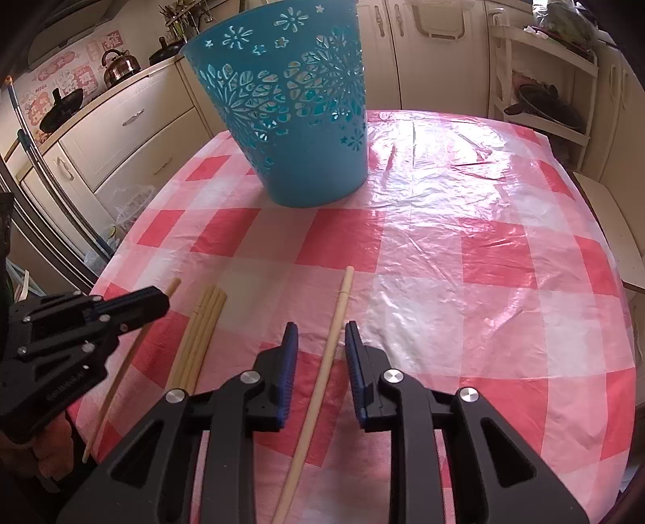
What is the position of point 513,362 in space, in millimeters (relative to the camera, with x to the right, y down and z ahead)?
(99, 48, 94)

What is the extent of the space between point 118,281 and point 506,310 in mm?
347

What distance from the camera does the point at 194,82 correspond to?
94.6 centimetres

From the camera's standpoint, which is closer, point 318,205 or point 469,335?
point 469,335

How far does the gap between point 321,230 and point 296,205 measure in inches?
1.52

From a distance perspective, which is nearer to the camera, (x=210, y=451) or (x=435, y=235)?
(x=210, y=451)

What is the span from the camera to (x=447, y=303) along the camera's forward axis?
12.6cm

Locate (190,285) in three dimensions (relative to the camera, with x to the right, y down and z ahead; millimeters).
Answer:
(-107, 13, 179)

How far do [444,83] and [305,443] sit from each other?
3.562 feet

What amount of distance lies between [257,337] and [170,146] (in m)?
1.375

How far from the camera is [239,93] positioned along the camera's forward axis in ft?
0.382

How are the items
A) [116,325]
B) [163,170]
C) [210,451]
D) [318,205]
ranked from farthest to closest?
1. [163,170]
2. [318,205]
3. [116,325]
4. [210,451]

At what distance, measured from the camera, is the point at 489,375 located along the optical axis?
9.5 cm

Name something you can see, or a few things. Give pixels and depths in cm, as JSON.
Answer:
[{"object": "lone chopstick", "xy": [323, 375], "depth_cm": 11.9}, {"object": "checked tablecloth", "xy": [464, 250], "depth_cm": 14.3}]

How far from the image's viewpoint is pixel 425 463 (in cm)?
4.2

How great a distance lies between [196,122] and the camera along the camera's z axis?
1.129m

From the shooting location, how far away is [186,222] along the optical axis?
23.5 cm

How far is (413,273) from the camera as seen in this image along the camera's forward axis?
0.144m
